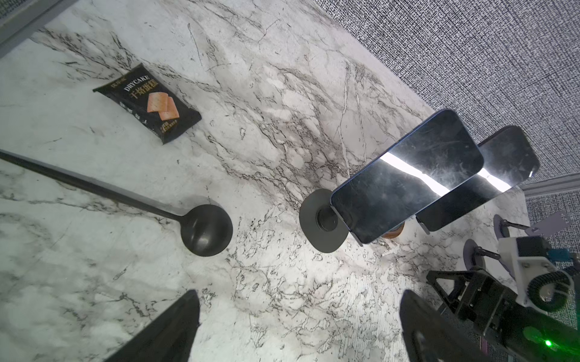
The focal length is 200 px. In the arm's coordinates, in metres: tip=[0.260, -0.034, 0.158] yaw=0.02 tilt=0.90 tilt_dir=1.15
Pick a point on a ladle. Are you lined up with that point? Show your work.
Ladle: at (205, 230)
Going straight down, the gripper lands at: (232, 275)
Offset right in the picture ≈ -0.033 m
Offset up in the picture ≈ 0.041 m
Picture right, in the arm's axes = (cos(yaw), sin(yaw)) = (cos(0.02), sin(0.02)) = (1.000, 0.020)
Picture up, in the arm's axes = (-sin(yaw), cos(yaw)) = (-0.020, 1.000)
Move = offset right × picture right + offset up × picture up = -0.033 × (1.000, 0.020) + 0.041 × (-0.020, 1.000) = (-0.034, 0.040) m
New position = tip + move = (0.260, -0.034) + (-0.034, 0.040) = (0.226, 0.006) m
Length of the move = √((-0.034)² + 0.040²) = 0.052 m
Lined up (within 0.02 m)? 0.052 ≥ 0.02, so no
